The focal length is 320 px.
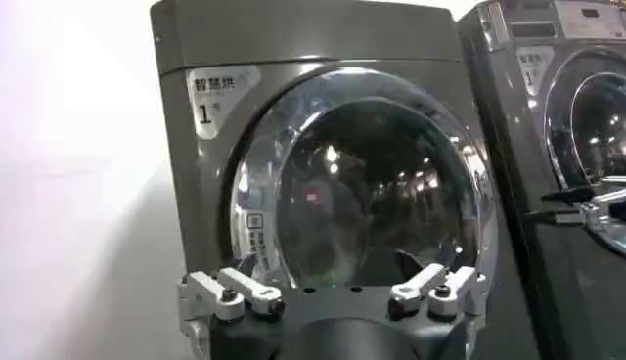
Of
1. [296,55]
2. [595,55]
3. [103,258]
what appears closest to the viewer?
[296,55]

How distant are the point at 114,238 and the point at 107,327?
319 mm

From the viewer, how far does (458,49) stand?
744 mm

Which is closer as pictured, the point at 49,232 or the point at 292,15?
the point at 292,15

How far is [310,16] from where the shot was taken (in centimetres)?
61.7

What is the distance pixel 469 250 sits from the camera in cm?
61.2

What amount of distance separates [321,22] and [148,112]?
1.008 metres

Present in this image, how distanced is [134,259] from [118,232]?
0.398 feet

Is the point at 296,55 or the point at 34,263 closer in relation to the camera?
the point at 296,55

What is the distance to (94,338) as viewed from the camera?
1145 mm

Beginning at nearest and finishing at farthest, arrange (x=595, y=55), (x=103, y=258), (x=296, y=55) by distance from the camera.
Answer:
(x=296, y=55), (x=595, y=55), (x=103, y=258)

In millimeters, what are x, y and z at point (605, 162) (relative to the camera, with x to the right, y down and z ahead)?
(769, -46, 836)

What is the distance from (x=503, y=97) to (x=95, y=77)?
1448mm

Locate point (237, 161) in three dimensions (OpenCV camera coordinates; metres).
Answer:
(-0.123, -0.031, 0.540)

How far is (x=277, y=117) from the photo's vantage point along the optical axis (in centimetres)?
56.0

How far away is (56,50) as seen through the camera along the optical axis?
4.129ft

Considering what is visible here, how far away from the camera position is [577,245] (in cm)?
76.4

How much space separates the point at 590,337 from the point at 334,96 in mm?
768

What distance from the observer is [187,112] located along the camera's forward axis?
53.5 cm

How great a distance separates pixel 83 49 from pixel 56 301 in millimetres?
971

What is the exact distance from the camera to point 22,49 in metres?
1.220

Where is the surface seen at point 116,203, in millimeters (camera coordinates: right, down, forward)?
(-755, 92, 1249)
